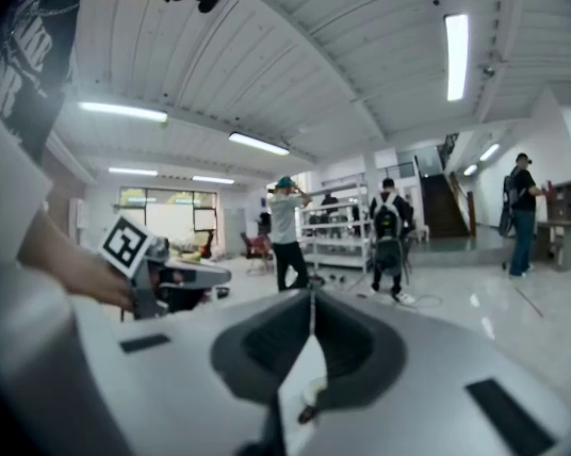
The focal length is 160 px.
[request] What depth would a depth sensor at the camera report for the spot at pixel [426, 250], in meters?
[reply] 2.53 m, roughly.
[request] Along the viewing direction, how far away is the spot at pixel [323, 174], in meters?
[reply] Approximately 5.72 m.
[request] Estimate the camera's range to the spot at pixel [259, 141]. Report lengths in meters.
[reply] Around 2.54 m.
